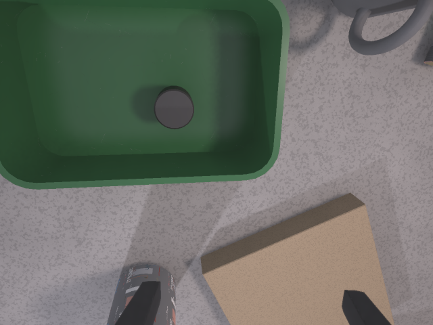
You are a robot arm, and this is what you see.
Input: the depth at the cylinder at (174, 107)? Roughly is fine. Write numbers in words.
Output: Twenty-four centimetres.
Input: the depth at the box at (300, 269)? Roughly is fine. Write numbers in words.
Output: Thirty-two centimetres.
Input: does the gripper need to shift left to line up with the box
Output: Nope.
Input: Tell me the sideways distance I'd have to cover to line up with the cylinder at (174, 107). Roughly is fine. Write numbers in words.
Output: Five centimetres left.
